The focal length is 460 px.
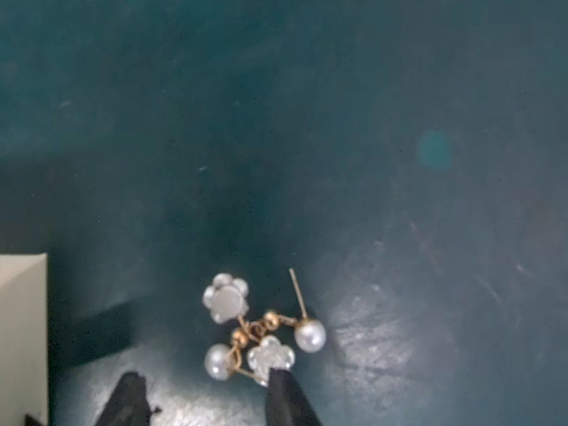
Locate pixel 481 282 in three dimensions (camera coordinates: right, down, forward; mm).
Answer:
(50, 16, 140)

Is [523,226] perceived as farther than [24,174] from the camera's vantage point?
Yes

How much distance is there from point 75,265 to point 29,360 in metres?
0.025

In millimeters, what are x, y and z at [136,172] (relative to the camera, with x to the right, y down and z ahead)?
(-41, -11, 121)

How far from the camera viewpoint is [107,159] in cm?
11.9

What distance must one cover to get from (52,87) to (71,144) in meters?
0.016

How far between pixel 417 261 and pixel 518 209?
0.097ft

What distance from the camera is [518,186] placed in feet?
0.453

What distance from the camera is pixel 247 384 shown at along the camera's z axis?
133 millimetres

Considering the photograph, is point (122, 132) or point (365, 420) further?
point (365, 420)

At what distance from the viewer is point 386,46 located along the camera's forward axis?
0.128 m

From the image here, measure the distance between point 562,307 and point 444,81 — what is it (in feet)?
0.208

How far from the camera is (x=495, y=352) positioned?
5.61 inches

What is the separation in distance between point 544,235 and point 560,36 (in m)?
0.050

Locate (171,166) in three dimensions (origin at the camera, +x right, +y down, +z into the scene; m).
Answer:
(-0.031, -0.012, 0.122)

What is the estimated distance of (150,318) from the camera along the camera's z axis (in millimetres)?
126

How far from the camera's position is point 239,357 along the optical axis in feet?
0.424

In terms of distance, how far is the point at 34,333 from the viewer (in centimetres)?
10.9

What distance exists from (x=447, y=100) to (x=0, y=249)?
0.129 metres

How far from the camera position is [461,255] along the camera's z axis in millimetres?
138
